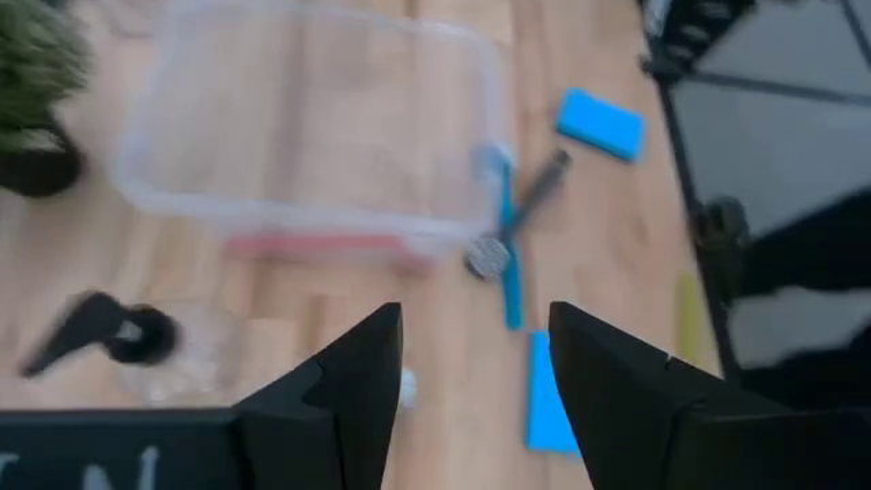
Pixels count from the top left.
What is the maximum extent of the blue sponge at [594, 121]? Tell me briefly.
Around 10.2 centimeters long.
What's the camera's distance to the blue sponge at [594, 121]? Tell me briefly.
Depth: 52.7 centimeters.
